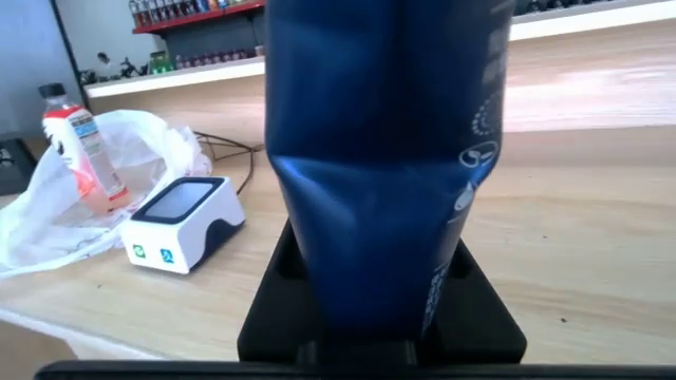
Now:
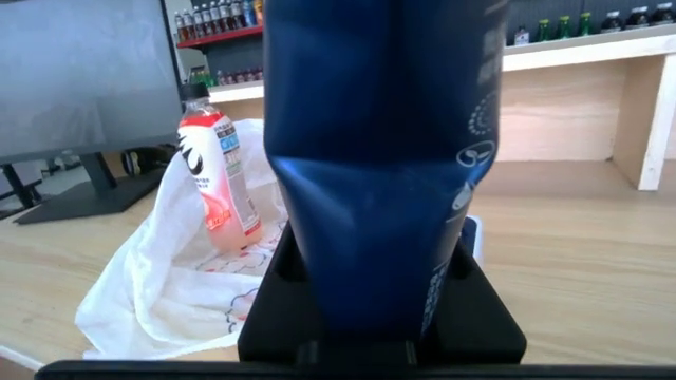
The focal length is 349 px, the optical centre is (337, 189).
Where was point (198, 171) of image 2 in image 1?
[61, 152]
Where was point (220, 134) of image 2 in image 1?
[74, 124]
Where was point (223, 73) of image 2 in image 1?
[181, 58]
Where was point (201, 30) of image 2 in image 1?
[155, 15]
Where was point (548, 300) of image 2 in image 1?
[275, 232]
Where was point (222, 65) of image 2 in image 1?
[181, 50]
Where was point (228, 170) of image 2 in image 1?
[87, 151]
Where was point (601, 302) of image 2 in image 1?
hidden
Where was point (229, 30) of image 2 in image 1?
[183, 15]
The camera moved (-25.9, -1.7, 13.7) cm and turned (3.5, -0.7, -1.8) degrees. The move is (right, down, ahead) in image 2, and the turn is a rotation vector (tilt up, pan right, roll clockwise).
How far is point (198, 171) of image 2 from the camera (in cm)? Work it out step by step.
Same point in image 1: (61, 152)
Lens distortion: small
With the camera's turn undone = (61, 152) rotated by (-3.5, 0.7, 1.8) degrees = (70, 165)
Shift in x = 70 - 198 = -128 px
Pixels from centre = 70 - 337 = -267 px
Depth = (focal length × move right - pixels from centre × move ahead) / shift = (349 × (-25.9) - (-267) × 13.7) / (-128) = (-9039.1 - (-3657.9)) / (-128) = -5381.2 / (-128) = 42.0 cm
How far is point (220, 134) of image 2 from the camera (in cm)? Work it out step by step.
Same point in image 1: (74, 124)
Lens distortion: small
With the camera's turn undone = (74, 124) rotated by (-3.5, 0.7, 1.8) degrees = (85, 138)
Shift in x = 85 - 220 = -135 px
Pixels from centre = 85 - 337 = -252 px
Depth = (focal length × move right - pixels from centre × move ahead) / shift = (349 × (-25.9) - (-252) × 13.7) / (-135) = (-9039.1 - (-3452.4)) / (-135) = -5586.7 / (-135) = 41.4 cm
